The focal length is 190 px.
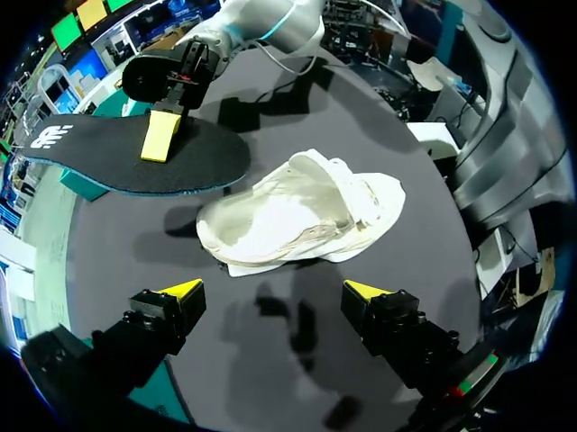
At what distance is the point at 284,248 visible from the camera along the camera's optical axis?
186 millimetres

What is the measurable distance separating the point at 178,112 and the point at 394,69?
309.2 centimetres

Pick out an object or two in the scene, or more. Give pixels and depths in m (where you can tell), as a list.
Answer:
- shoe (297, 211): 0.244 m
- insole (117, 162)

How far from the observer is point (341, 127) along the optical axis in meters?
0.361

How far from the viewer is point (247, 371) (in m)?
0.208

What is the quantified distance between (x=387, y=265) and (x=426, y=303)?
0.353ft

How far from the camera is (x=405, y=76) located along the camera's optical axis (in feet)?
5.560

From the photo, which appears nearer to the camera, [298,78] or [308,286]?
[308,286]

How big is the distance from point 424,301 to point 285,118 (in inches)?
17.64

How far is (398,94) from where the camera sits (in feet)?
4.687

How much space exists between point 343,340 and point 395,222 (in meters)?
0.203

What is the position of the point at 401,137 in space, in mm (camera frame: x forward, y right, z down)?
(345, 272, -178)

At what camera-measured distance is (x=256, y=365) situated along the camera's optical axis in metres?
0.212

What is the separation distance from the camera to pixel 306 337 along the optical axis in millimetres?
226

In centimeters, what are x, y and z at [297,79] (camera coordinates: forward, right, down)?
(45.1, 4.4, -39.5)

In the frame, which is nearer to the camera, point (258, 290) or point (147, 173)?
point (147, 173)

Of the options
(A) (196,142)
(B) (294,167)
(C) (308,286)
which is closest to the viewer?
(A) (196,142)

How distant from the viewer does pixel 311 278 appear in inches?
10.15
